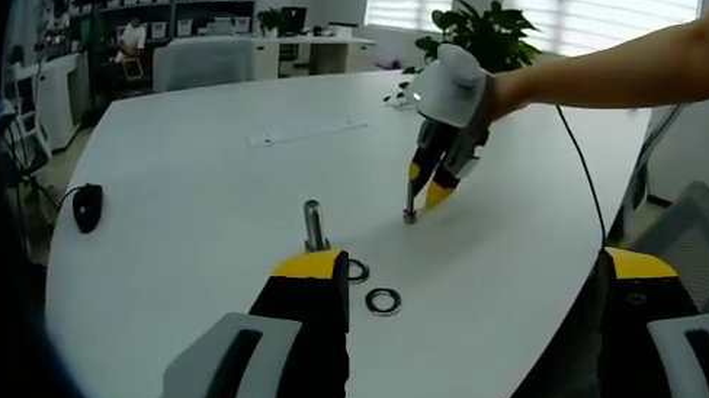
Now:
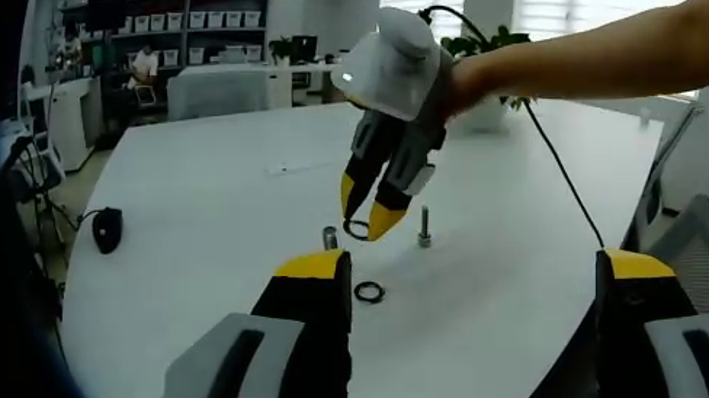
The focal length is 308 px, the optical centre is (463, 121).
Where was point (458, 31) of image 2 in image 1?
[449, 5]
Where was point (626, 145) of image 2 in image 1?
[616, 133]
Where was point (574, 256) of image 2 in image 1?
[565, 238]
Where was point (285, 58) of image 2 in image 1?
[273, 30]
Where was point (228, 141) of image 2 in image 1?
[213, 113]
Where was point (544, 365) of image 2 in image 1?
[537, 351]
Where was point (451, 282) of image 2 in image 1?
[440, 261]
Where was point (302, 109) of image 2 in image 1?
[289, 81]
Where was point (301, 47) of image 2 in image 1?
[290, 18]
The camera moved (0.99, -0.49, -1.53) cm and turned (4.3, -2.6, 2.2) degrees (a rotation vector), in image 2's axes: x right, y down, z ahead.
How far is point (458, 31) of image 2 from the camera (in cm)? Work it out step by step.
Same point in image 1: (449, 5)
Lens distortion: small
With the camera's turn undone = (449, 5) rotated by (-4.3, 2.6, -2.2) degrees = (459, 31)
Disparity in x = 459 − 458 = 1 px, too small to triangulate
Depth by eye ≈ 326.7 cm
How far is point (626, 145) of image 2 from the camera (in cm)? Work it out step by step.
Same point in image 1: (616, 133)
Lens distortion: too large to triangulate
Depth by eye ≈ 107.8 cm
